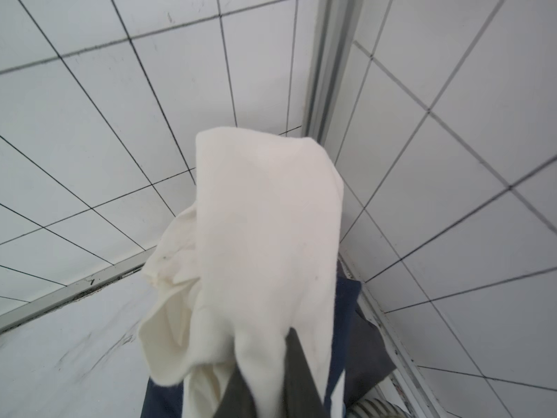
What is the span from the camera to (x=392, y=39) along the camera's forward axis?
0.208m

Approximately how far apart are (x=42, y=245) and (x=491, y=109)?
0.492m

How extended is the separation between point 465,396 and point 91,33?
51.6 centimetres

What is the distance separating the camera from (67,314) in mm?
356

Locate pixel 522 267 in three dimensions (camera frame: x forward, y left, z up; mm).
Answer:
(187, -187, -42)

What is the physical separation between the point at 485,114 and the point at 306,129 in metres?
0.218

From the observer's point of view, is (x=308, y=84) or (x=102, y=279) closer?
(x=308, y=84)

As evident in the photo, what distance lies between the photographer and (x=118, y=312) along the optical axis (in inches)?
14.19

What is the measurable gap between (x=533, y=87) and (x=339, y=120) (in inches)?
7.64

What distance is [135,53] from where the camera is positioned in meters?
0.188

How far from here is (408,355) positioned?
38.4 centimetres

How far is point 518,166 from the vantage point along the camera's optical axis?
0.165 m

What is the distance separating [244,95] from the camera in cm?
27.1

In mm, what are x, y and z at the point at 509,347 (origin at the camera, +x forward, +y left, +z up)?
(221, -209, -117)

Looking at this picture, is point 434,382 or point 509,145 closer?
point 509,145

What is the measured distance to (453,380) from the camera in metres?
0.310

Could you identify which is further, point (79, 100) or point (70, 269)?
point (70, 269)
